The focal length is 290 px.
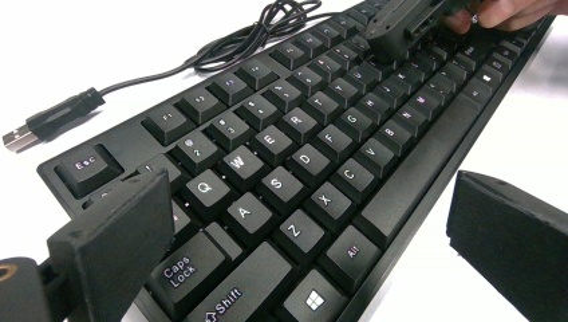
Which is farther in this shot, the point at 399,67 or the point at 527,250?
the point at 399,67

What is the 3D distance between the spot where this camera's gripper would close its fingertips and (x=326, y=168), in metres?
0.022

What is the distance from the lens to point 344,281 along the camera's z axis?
10.7 cm

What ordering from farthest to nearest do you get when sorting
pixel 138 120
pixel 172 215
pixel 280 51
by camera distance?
1. pixel 280 51
2. pixel 138 120
3. pixel 172 215

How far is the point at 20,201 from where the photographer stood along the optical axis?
0.124 m

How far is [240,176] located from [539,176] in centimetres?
17.9

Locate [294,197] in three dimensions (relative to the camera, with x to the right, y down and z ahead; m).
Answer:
(0.004, 0.015, 0.122)

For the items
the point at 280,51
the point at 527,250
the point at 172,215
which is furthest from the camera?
the point at 280,51

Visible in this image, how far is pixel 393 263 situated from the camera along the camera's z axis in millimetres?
116

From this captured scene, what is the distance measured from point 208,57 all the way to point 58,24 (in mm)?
109

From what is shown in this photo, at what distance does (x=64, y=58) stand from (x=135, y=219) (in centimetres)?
16.9

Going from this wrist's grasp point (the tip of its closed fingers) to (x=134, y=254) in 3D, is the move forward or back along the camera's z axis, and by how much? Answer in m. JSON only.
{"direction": "back", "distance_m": 0.045}

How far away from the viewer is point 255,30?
204mm

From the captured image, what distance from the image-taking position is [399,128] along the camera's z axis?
0.155 meters

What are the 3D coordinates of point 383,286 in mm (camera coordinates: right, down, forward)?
(42, 53, 122)

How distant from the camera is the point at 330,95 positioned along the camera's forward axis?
164 millimetres

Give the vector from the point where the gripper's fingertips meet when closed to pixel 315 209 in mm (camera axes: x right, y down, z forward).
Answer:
(4, 13, 8)

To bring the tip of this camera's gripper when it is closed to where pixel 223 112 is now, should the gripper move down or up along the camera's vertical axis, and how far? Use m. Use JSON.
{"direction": "up", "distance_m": 0.032}

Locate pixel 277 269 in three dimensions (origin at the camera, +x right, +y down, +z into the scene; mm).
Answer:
(-2, 39, 104)

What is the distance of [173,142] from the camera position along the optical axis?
13.2cm

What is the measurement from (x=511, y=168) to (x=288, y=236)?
0.151m

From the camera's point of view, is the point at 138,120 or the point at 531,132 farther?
the point at 531,132

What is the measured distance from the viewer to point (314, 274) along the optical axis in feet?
0.343

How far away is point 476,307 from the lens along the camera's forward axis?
12.2 cm

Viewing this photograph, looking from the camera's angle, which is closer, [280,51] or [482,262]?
[482,262]

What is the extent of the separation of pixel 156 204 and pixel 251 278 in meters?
0.044

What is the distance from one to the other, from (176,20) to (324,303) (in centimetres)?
22.0
